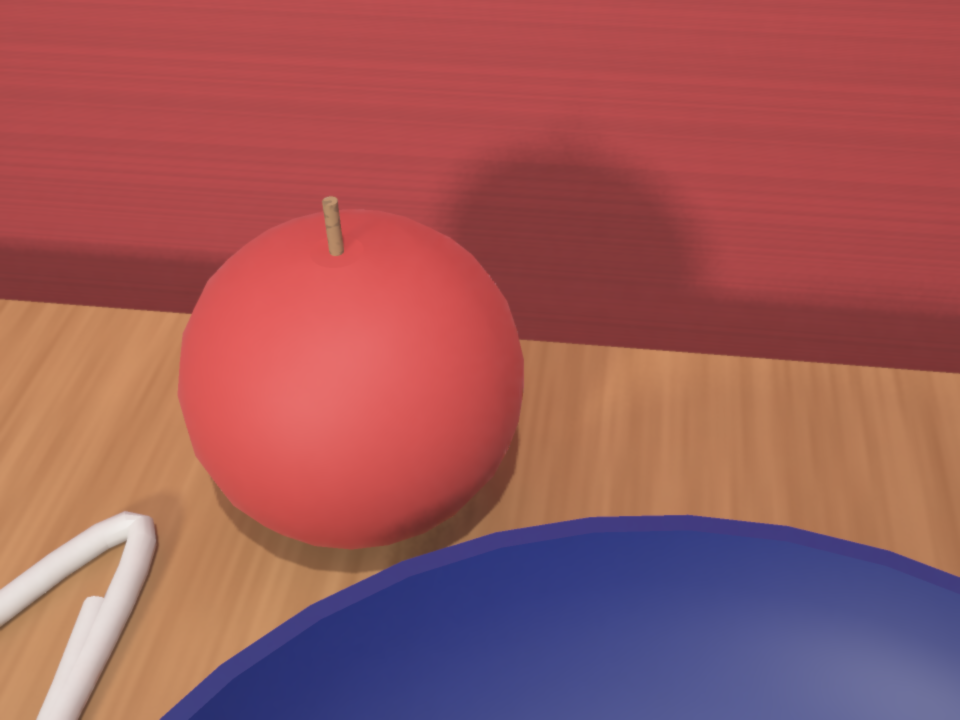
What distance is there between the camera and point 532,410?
9.53 inches

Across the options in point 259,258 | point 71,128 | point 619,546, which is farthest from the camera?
point 71,128

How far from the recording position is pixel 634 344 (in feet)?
1.080

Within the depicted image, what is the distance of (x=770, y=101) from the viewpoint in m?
0.271

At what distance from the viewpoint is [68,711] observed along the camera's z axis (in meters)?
0.186

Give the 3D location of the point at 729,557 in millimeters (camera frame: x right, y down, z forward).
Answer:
(37, 29, 168)

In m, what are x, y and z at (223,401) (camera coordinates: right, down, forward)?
(-0.042, 0.007, 0.184)

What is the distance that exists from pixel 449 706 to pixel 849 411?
0.383ft

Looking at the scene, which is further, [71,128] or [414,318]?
[71,128]

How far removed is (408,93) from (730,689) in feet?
0.564

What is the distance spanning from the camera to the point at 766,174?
0.285 m

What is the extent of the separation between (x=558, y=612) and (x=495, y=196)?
0.154 m

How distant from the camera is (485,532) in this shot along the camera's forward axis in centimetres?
21.8

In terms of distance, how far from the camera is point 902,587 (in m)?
0.162

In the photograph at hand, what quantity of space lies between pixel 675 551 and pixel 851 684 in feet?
0.106

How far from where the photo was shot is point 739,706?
17.1 cm

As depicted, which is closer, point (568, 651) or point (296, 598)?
point (568, 651)

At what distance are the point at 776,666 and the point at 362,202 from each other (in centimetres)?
18.2

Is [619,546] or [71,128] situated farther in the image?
[71,128]

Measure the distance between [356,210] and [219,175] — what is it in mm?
117

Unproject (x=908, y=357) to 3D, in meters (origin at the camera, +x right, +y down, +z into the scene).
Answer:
(0.120, -0.001, 0.318)

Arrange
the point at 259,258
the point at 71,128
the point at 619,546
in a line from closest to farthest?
the point at 619,546 → the point at 259,258 → the point at 71,128

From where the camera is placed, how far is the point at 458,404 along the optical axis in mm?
185
